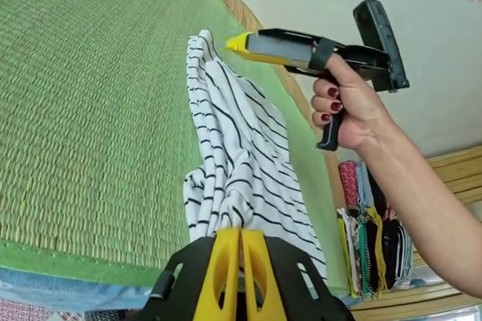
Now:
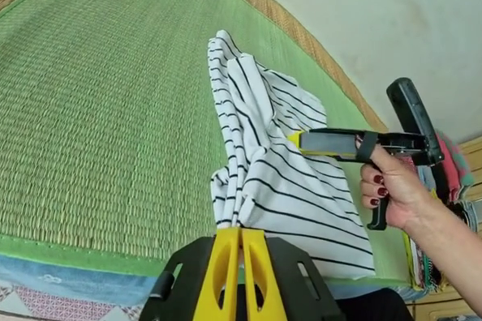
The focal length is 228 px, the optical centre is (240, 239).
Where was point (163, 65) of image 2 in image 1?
[144, 52]
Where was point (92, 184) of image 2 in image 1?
[58, 171]
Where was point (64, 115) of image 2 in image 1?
[35, 86]
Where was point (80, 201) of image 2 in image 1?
[44, 191]
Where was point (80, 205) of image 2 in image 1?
[44, 196]
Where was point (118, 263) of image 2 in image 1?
[86, 269]
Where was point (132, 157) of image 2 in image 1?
[105, 146]
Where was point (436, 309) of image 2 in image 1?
[371, 314]
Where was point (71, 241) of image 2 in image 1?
[31, 239]
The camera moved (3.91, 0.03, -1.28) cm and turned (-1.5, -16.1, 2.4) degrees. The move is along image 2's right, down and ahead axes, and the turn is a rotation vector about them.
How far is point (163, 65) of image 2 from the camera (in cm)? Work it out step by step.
Match in image 1: (144, 52)
Lens distortion: too large to triangulate
Depth ≈ 26.0 cm
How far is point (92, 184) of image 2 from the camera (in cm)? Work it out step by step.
Match in image 1: (58, 171)
Lens distortion: too large to triangulate
Depth ≈ 17.6 cm
